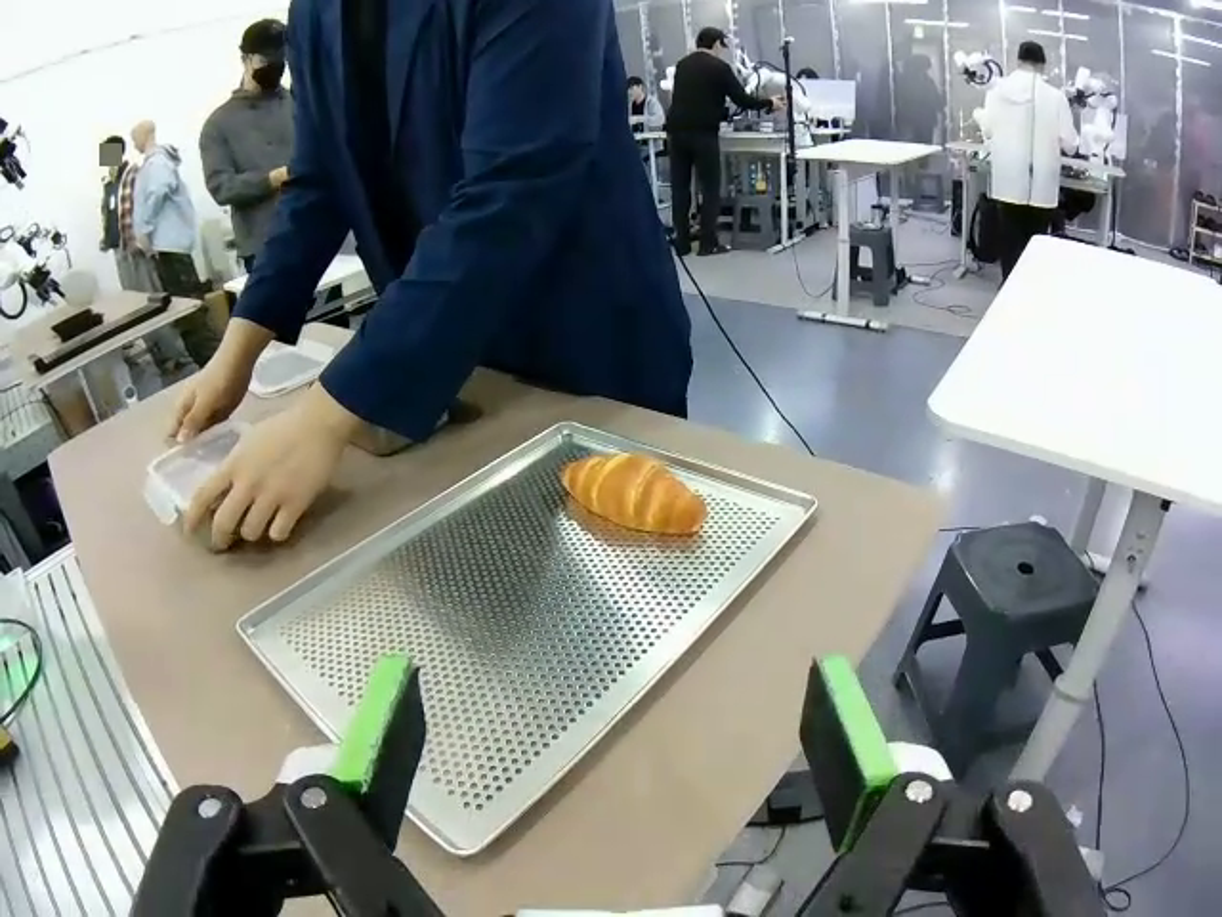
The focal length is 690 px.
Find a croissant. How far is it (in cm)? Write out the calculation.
Location: (634, 491)
Edges: (623, 526), (646, 457)
Apparent size = sqrt((646 - 623)**2 + (526 - 457)**2) = 73 px
Actual size ~ 6.2 cm
Distance = focal length * actual size / apparent size = 690 * 6.2 / 73 = 58.6 cm
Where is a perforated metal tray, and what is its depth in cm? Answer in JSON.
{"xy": [541, 616], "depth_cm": 50.7}
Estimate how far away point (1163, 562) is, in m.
1.549
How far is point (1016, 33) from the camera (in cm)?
398.1
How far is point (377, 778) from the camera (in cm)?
10.1
